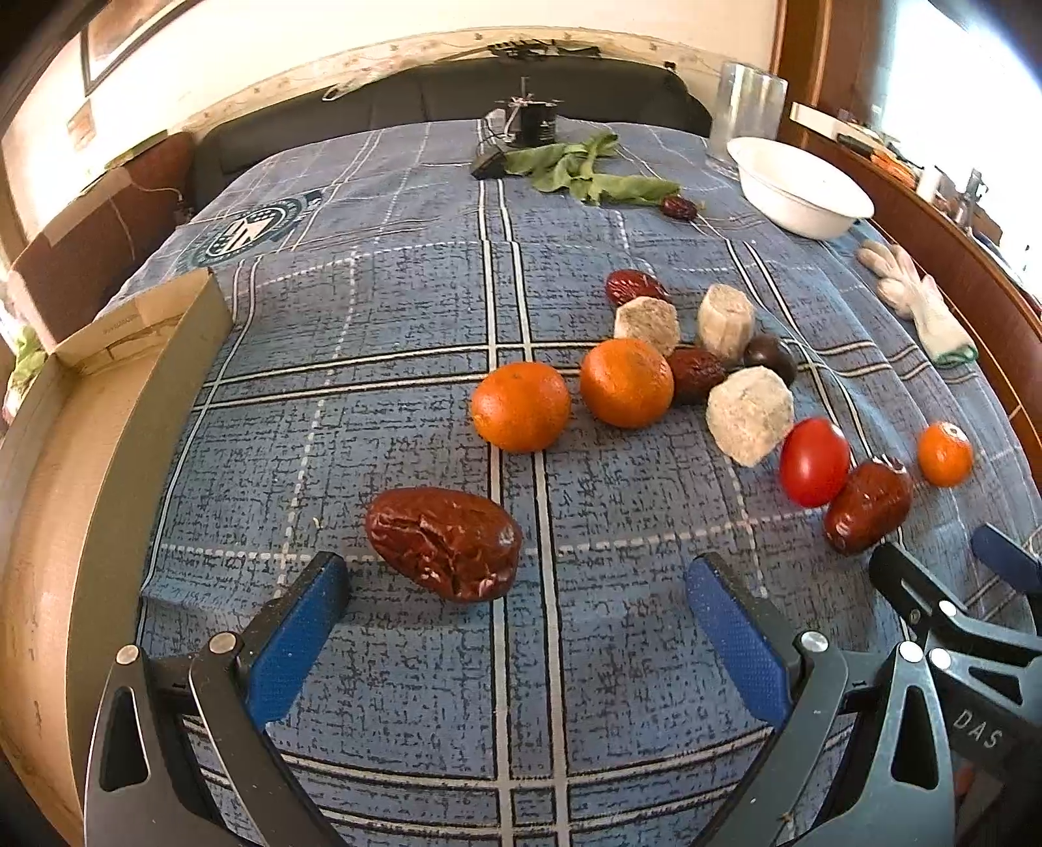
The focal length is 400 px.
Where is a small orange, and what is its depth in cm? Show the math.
Location: (624, 378)
Endpoints: (626, 338), (626, 428)
Size in the image = 428 - 338 = 90 px
Physical size ≈ 3.1 cm
Depth = focal length * physical size / size in the image = 400 * 3.1 / 90 = 13.8 cm
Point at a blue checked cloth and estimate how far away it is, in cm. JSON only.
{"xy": [573, 710], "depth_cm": 8.8}
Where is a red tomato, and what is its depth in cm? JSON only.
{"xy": [815, 451], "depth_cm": 10.7}
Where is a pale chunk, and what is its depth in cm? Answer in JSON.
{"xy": [750, 407], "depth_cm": 11.6}
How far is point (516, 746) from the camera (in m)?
0.082
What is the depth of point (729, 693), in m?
0.087
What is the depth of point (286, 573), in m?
0.109
